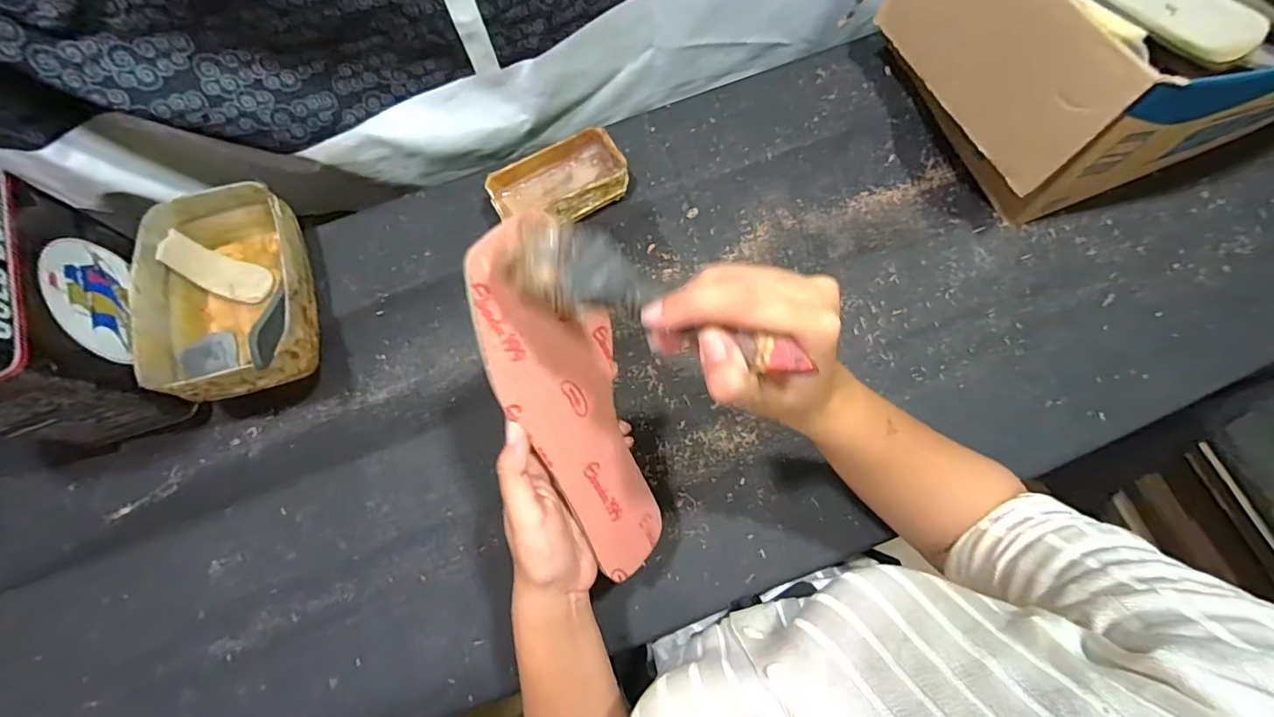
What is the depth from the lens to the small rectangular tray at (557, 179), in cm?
54.0
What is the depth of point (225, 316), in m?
0.456
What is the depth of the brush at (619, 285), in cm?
25.0
